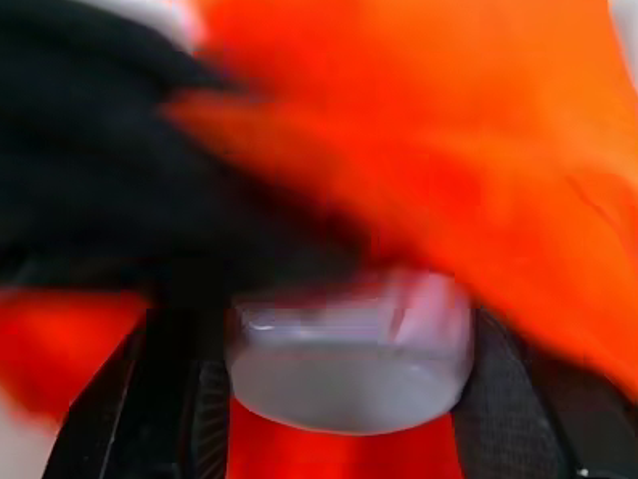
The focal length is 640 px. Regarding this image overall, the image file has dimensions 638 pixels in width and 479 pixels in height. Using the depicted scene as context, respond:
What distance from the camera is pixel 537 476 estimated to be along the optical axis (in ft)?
0.210

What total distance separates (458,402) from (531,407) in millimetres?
19

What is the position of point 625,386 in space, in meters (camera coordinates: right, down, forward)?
(0.031, 0.015, 0.067)

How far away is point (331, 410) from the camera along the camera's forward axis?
8.1cm

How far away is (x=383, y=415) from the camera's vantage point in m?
0.082

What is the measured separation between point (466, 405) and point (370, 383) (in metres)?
0.013

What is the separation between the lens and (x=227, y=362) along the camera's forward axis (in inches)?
2.93

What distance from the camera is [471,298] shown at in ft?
0.253

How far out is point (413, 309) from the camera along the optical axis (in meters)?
0.074

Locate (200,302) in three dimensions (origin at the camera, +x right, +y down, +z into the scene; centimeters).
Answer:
(-1.4, 0.7, 7.2)

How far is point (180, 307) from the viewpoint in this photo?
73 mm

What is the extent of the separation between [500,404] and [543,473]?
0.010 meters

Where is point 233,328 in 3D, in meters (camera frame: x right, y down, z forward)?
(-0.010, 0.010, 0.073)

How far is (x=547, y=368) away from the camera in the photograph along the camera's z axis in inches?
2.64

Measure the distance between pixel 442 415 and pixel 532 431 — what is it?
0.065 feet

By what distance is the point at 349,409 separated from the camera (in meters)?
0.081
